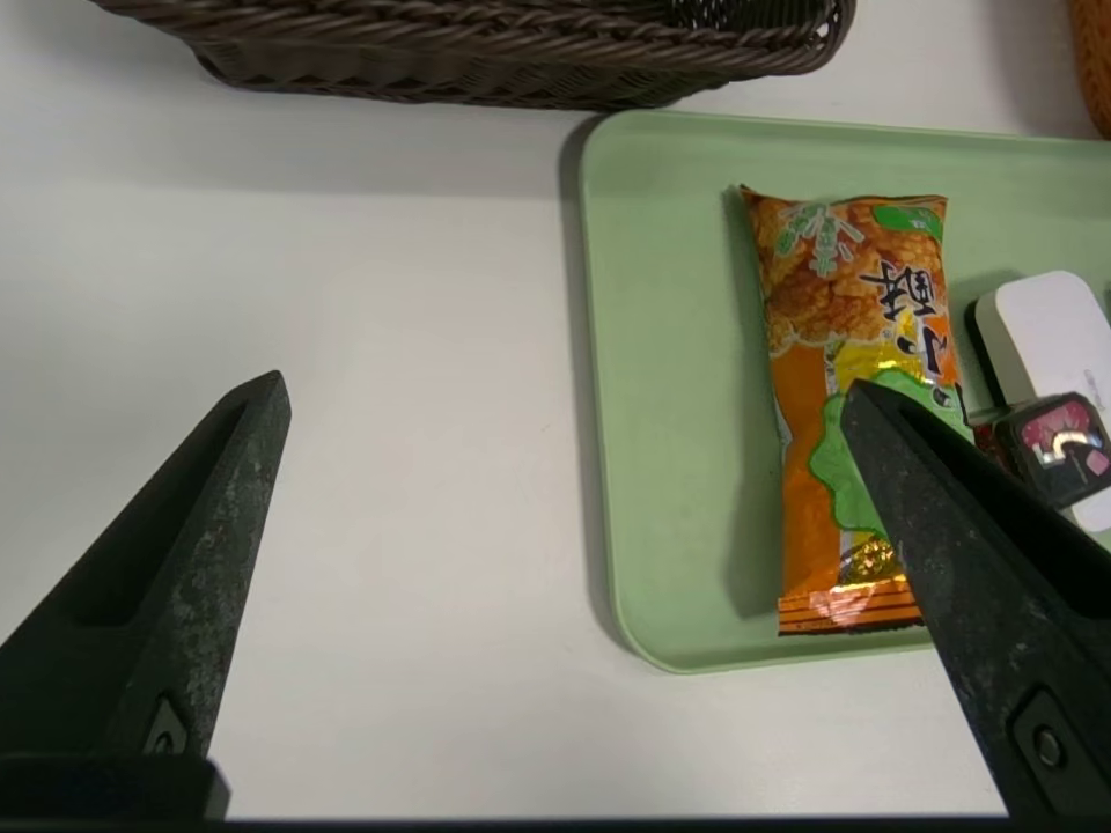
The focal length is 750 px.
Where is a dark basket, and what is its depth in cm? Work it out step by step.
Position in the image: (509, 53)
Edges: (197, 54), (832, 54)
Apparent size = 832 - 197 = 635 px
True size ~ 25.2 cm
Depth = focal length * true size / apparent size = 750 * 25.2 / 635 = 29.8 cm
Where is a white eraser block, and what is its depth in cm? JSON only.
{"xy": [1054, 351], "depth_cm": 36.6}
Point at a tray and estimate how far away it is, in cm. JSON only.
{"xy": [1090, 209], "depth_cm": 42.5}
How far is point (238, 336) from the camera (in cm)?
32.3
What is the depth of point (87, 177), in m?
0.323
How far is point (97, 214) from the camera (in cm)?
32.1
